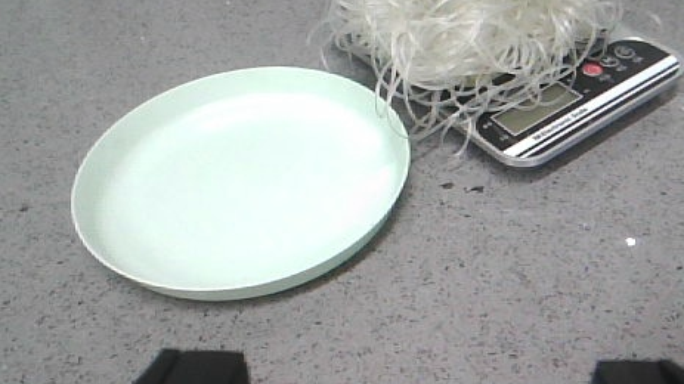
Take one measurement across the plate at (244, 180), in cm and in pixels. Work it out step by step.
Actual size ≈ 18.0 cm
Edge pixels: (72, 218), (408, 150)
Size in pixels = √((408 - 72)² + (218 - 150)²) = 343 px
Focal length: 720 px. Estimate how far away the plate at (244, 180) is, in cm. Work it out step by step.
Depth = focal length × actual size / size in pixels = 720 × 18.0 / 343 = 37.8 cm
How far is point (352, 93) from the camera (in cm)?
44.5
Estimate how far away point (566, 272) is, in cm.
36.3
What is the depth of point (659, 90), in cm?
43.7
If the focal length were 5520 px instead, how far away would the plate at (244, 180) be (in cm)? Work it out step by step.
Depth = focal length × actual size / size in pixels = 5520 × 18.0 / 343 = 289.7 cm
